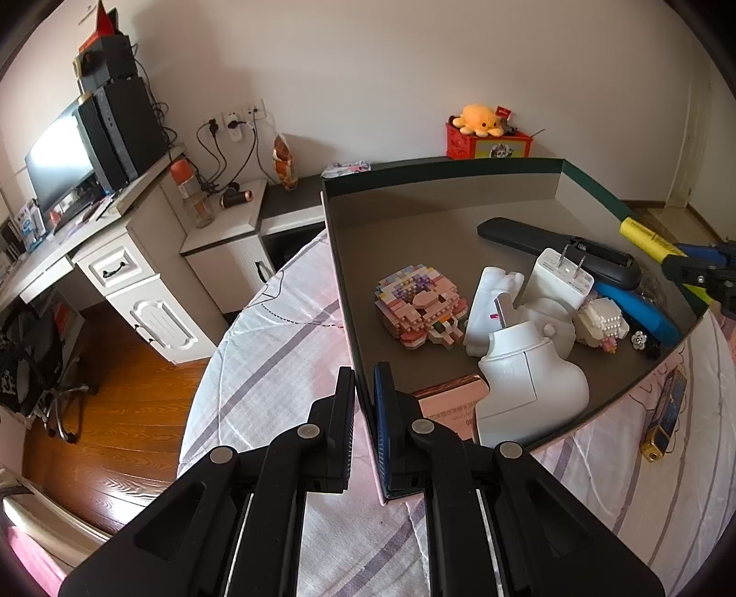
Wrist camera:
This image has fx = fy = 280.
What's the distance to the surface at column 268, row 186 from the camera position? about 1075 millimetres
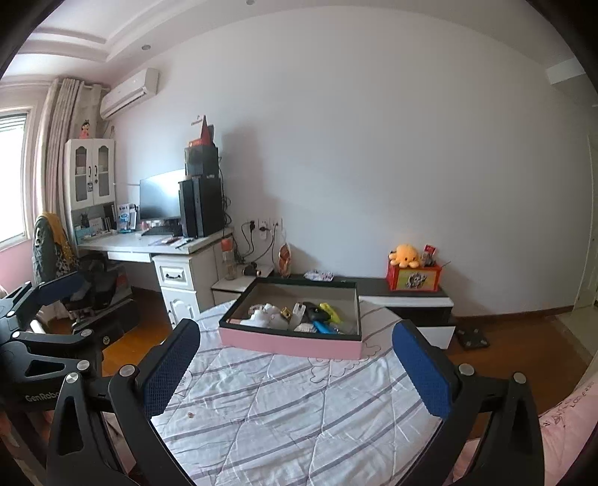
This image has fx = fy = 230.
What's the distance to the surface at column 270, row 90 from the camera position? about 1291 millimetres
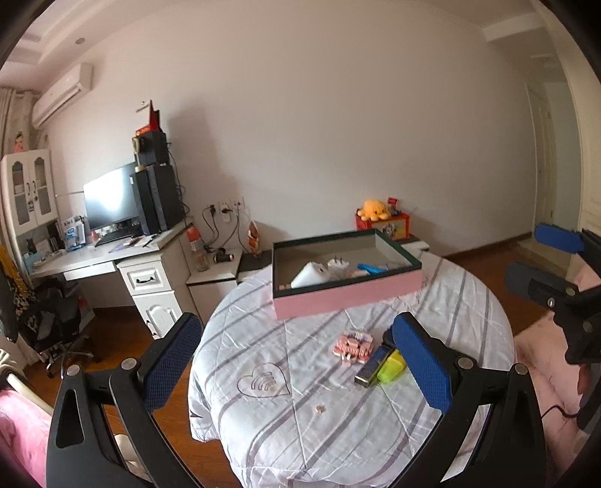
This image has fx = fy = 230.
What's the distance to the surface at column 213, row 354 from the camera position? about 315 millimetres
